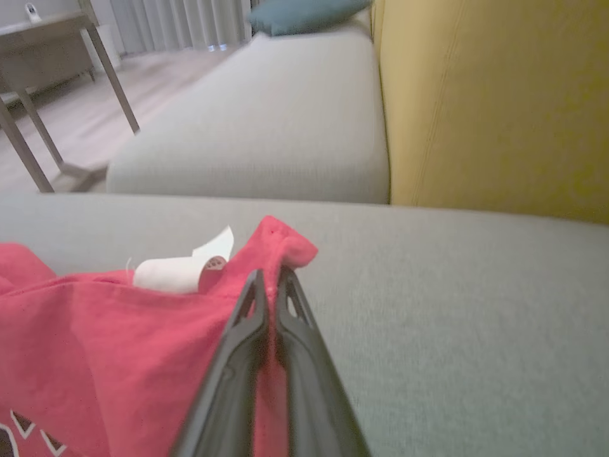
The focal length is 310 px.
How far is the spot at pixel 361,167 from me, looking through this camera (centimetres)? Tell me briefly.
55.6 centimetres.
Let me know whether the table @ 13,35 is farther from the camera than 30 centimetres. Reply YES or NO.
YES
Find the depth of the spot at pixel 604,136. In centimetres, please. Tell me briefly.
Roughly 38.3 centimetres.
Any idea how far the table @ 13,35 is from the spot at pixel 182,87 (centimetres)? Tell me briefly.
Around 162.3 centimetres, point to point.
